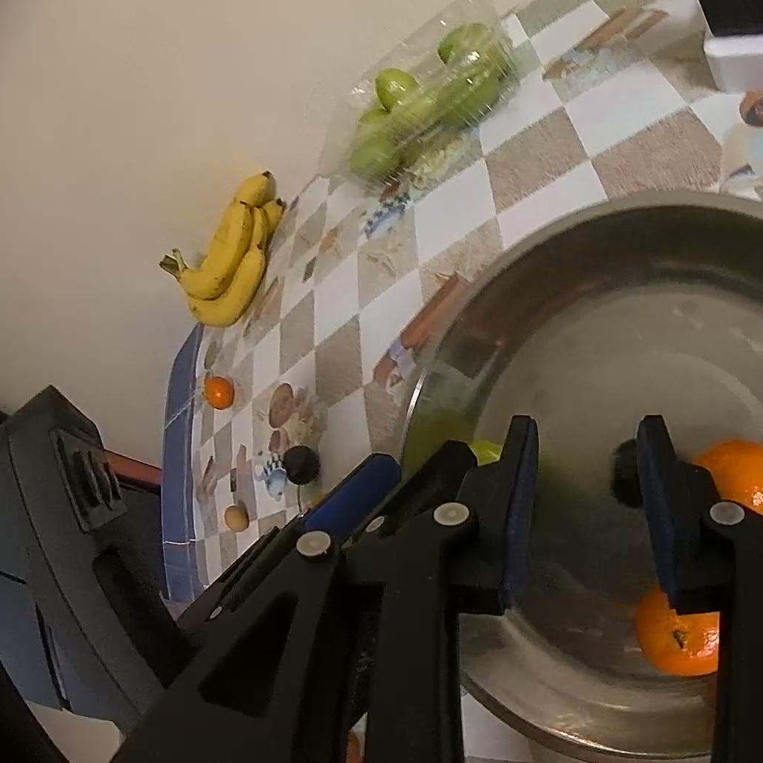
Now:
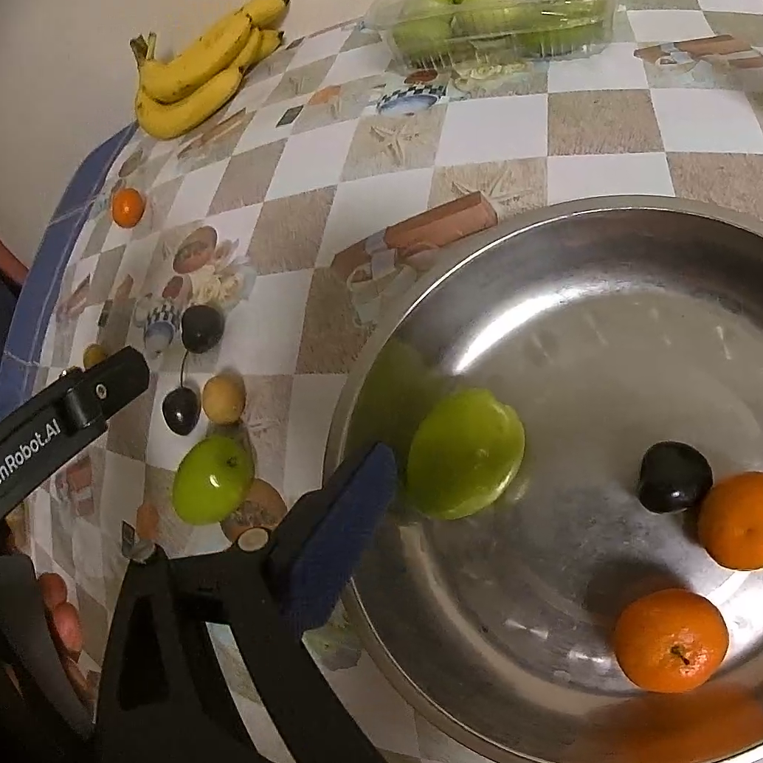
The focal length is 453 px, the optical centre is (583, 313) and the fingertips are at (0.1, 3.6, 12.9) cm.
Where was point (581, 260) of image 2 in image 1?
[537, 298]
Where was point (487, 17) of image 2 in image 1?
[414, 114]
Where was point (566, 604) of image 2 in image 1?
[608, 603]
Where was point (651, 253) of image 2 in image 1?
[595, 263]
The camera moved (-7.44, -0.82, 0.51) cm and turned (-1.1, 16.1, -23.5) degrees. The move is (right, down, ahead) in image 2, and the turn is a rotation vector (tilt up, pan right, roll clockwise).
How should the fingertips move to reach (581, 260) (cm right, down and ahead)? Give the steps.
Match in image 1: (537, 298)
Lens distortion: small
Corrected for the turn = (537, 298) rotated by (1.1, -16.1, 23.5) degrees = (417, 243)
Shift in x = 417 - 581 = -164 px
Pixels from centre = 417 - 583 = -166 px
Depth = (focal length × move right - pixels from centre × move ahead) / shift = (453 × (-7.44) - (-166) × 0.51) / (-164) = (-3370.32 - (-84.66)) / (-164) = -3285.66 / (-164) = 20.0 cm
Right of the camera = (x - centre x) × depth / focal length = (581 - 583) × 20.0 / 453 = -0.1 cm
Down from the camera = (y - centre y) × depth / focal length = (260 - 313) × 20.0 / 453 = -2.3 cm
Offset = (right, down, depth) - fingertips = (-0.1, -2.3, 20.0) - (0.1, 3.6, 12.9) = (-0.2, -5.9, 7.1) cm
Between the fingers? no
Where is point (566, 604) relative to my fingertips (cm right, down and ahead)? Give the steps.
Match in image 1: (608, 603)
Lens distortion: noticeable, but triangulation still works here
Corrected for the turn = (608, 603) rotated by (1.1, -16.1, 23.5) degrees = (359, 567)
Shift in x = 359 - 566 = -207 px
Pixels from centre = 359 - 583 = -224 px
Depth = (focal length × move right - pixels from centre × move ahead) / shift = (453 × (-7.44) - (-224) × 0.51) / (-207) = (-3370.32 - (-114.24)) / (-207) = -3256.08 / (-207) = 15.7 cm
Right of the camera ≈ -0.7 cm
Down from the camera ≈ 11.9 cm
Offset = (right, down, depth) - fingertips = (-0.7, 11.9, 15.7) - (0.1, 3.6, 12.9) = (-0.8, 8.3, 2.8) cm
Between the fingers? no
